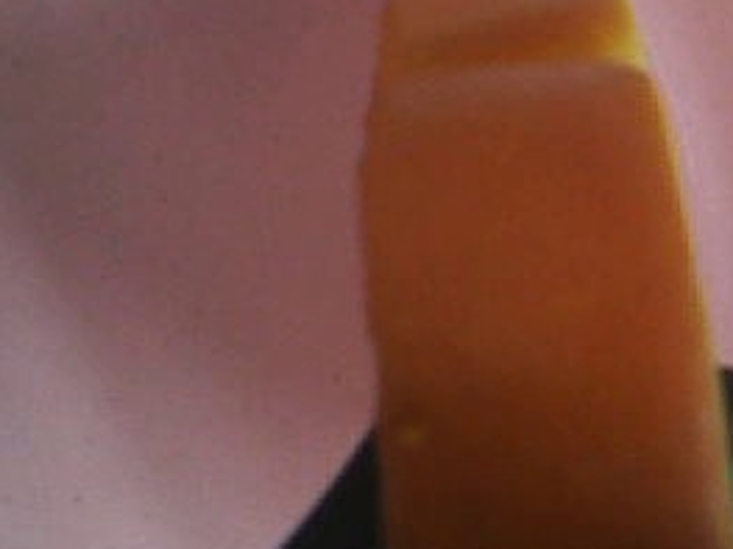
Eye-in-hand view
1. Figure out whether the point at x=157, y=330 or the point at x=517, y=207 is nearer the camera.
point at x=517, y=207
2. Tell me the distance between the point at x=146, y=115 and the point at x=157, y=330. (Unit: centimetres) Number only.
2.7
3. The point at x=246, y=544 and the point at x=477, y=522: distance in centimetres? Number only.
12.0
